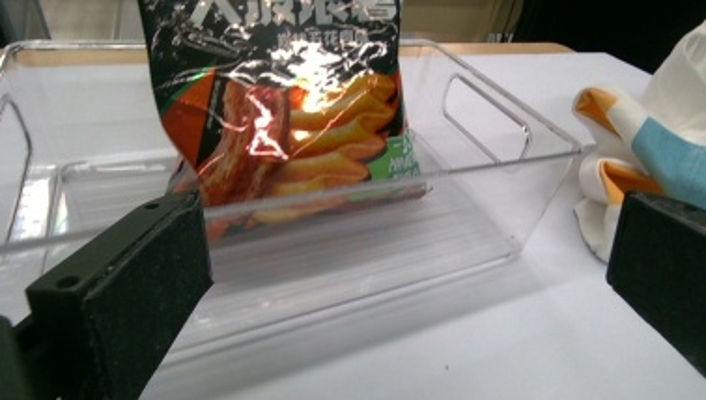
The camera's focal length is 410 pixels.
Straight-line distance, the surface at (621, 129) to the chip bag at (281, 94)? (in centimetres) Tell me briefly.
Roughly 22.4 cm in a straight line.
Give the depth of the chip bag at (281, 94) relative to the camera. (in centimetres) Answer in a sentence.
It's about 17.8 cm away.
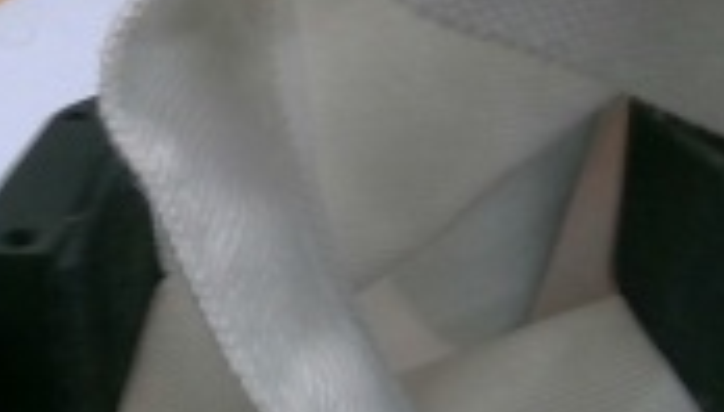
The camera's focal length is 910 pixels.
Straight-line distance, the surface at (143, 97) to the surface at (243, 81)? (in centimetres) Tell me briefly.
Roughly 1.2 cm in a straight line.
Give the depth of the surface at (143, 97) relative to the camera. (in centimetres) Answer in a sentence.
It's about 8.1 cm away.
